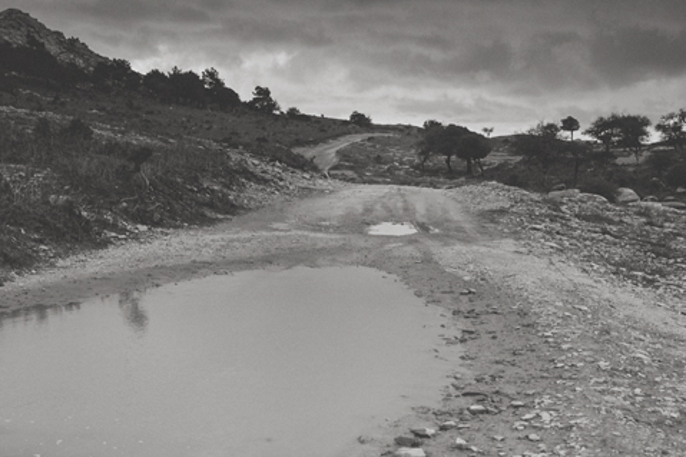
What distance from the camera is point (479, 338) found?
1232 centimetres

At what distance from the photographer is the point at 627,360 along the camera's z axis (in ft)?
35.8

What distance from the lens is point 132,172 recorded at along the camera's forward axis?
24545 mm

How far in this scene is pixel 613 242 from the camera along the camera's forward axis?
2378cm

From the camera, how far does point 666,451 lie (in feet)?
25.4

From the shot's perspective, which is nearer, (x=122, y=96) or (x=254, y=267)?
(x=254, y=267)

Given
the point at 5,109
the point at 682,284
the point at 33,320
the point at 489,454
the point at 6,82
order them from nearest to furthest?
the point at 489,454, the point at 33,320, the point at 682,284, the point at 5,109, the point at 6,82

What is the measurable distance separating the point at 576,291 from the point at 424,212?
13.3 m

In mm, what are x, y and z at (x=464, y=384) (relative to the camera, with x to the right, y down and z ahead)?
(1892, 2460, 10050)

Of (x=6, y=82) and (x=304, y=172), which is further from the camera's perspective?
(x=6, y=82)

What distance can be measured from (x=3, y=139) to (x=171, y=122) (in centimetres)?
3162

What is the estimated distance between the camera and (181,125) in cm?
5659

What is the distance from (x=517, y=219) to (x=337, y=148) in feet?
159

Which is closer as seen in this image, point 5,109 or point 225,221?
point 225,221

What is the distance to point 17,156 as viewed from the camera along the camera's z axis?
79.4 ft

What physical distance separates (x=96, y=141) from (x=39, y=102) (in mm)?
18684

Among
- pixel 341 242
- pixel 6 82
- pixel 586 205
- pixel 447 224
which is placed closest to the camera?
pixel 341 242

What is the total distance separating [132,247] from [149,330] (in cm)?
767

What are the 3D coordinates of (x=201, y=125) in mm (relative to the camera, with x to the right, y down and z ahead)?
(-14155, -10266, 60625)

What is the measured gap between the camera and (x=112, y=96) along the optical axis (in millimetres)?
66563

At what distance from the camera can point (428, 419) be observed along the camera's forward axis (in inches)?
348

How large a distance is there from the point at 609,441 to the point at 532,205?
78.6 feet

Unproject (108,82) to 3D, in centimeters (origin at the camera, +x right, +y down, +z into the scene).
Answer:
(-2989, -1859, 7642)
